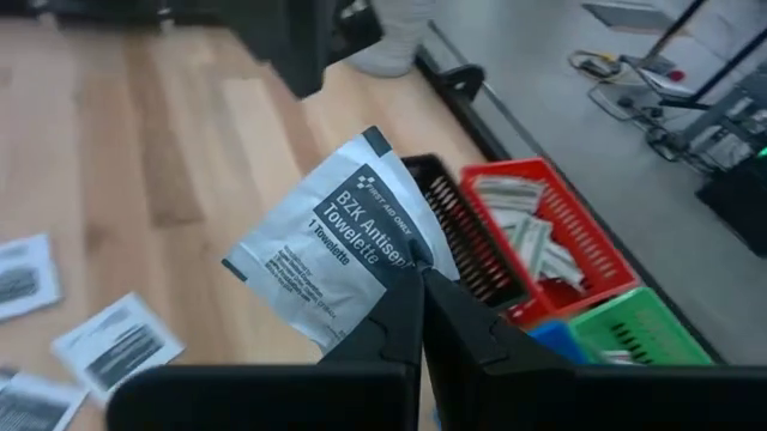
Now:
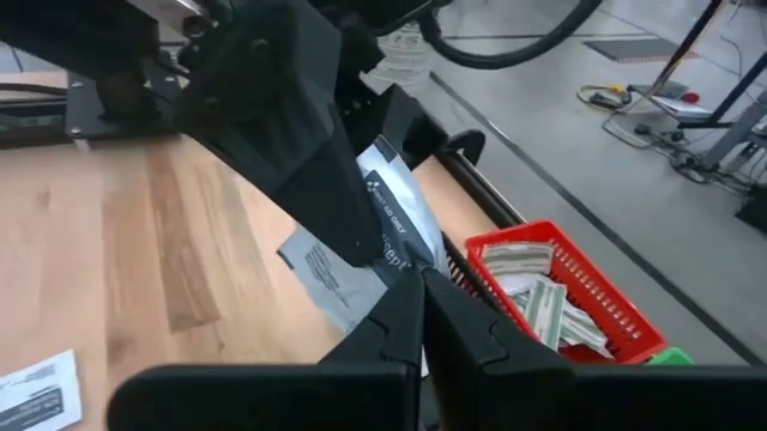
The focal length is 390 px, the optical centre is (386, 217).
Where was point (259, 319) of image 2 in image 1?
[246, 224]
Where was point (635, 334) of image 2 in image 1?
[610, 272]
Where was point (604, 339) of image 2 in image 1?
[580, 275]
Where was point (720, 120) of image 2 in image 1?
[699, 101]
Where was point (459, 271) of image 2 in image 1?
[454, 196]
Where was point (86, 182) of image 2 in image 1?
[54, 64]
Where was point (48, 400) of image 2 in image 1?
[22, 279]
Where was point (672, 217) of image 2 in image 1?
[639, 190]
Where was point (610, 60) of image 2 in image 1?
[606, 27]
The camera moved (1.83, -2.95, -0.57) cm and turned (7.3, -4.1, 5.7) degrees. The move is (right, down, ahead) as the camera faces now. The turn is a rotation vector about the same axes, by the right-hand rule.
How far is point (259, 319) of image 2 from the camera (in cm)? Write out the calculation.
In image 1: (246, 224)
Lens distortion: small
Without the rotation = (246, 224) rotated by (-7.3, 4.1, -5.7) degrees = (279, 286)
Shift in y = 286 - 319 = -33 px
Pixels from centre = 286 - 217 = 69 px
Depth = (focal length * move down - pixels from centre * move ahead) / shift = (390 * (-2.95) - 69 * (-0.57)) / (-33) = (-1150.5 - (-39.33)) / (-33) = -1111.17 / (-33) = 33.7 cm
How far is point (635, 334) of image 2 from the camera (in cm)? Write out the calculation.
In image 1: (610, 272)
Lens distortion: small
Without the rotation = (610, 272) rotated by (-7.3, 4.1, -5.7) degrees = (662, 302)
Shift in y = 302 - 334 = -32 px
Pixels from centre = 302 - 217 = 85 px
Depth = (focal length * move down - pixels from centre * move ahead) / shift = (390 * (-2.95) - 85 * (-0.57)) / (-32) = (-1150.5 - (-48.45)) / (-32) = -1102.05 / (-32) = 34.4 cm
